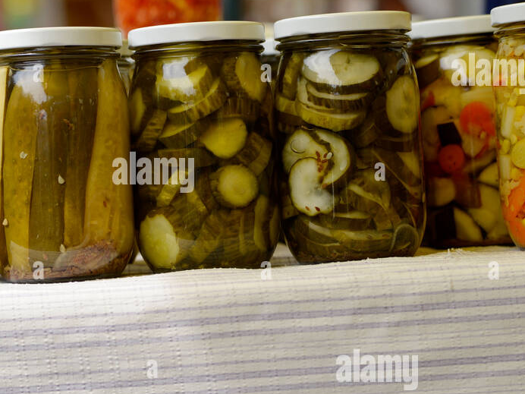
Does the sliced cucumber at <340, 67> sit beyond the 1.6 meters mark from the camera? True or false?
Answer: false
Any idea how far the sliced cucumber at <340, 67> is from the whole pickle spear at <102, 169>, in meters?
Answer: 0.172 meters
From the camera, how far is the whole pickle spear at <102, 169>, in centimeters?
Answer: 94.3 centimeters
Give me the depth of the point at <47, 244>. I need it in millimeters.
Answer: 942 millimeters
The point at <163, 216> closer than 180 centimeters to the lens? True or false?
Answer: true
